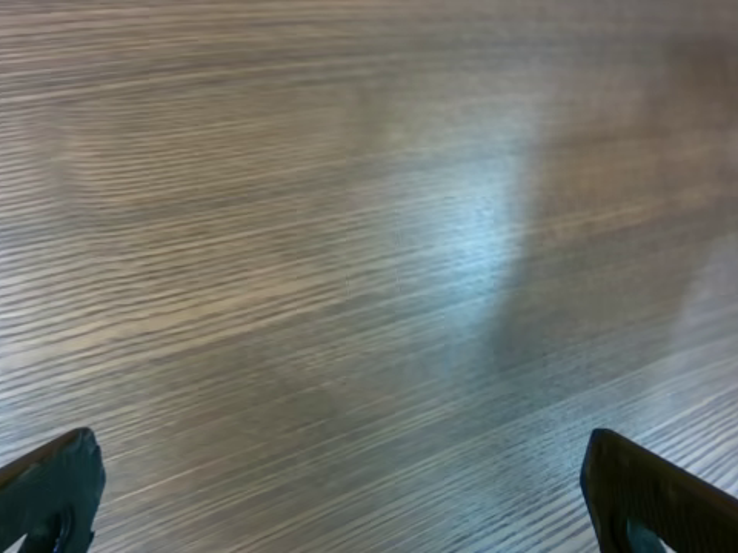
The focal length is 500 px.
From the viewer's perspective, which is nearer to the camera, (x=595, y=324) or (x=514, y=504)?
(x=514, y=504)

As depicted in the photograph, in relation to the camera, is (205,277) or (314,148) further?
(314,148)

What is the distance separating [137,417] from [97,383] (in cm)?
1.9

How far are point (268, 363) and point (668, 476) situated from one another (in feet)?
0.511

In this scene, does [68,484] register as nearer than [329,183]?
Yes

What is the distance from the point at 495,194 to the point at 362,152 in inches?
3.04

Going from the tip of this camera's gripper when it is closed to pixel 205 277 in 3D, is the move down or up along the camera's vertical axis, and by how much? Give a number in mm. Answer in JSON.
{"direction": "up", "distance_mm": 34}

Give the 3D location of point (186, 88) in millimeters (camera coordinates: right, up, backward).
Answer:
(-75, 78, -202)

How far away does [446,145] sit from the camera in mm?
254

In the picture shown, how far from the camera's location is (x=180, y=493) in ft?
0.608

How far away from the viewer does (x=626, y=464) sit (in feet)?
0.275

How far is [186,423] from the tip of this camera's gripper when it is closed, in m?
0.117

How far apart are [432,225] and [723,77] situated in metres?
0.276

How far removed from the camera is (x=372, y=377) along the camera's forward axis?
0.224 meters

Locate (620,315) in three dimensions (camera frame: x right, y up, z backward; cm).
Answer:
(14.5, -2.3, -29.4)

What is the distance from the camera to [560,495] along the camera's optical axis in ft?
0.858

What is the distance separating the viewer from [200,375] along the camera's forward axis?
193 millimetres

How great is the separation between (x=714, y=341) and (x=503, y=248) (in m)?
0.175

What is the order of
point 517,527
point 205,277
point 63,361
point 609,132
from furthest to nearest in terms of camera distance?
1. point 609,132
2. point 517,527
3. point 205,277
4. point 63,361

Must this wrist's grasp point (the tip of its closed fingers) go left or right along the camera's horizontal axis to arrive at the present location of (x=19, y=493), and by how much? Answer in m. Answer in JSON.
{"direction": "left", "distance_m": 0.046}

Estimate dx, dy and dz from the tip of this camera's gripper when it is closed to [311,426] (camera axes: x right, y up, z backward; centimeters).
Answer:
(-1.9, -2.9, -11.5)

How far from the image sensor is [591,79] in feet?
0.998

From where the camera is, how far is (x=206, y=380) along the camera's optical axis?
19.4 centimetres

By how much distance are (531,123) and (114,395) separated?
0.246 m

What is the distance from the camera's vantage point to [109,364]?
18.0 centimetres

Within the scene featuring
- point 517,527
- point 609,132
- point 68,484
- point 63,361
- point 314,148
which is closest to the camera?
point 68,484

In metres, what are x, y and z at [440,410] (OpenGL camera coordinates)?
(0.034, -0.063, -0.237)
